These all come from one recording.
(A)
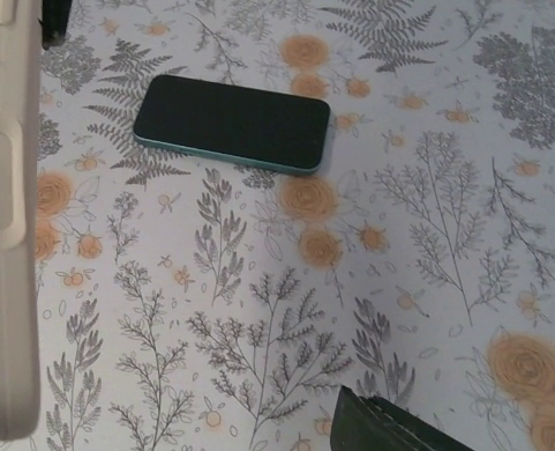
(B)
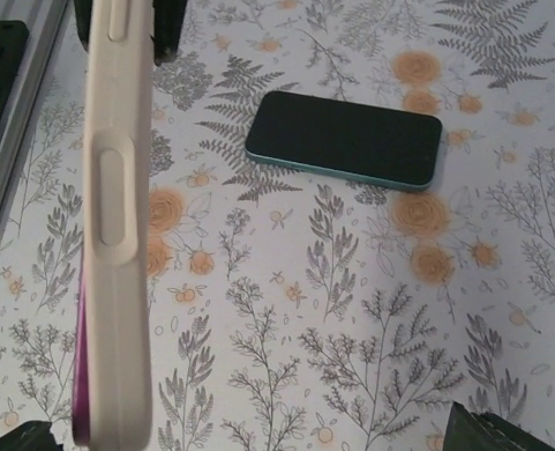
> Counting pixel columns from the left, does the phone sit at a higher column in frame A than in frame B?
no
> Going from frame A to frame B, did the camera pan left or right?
left
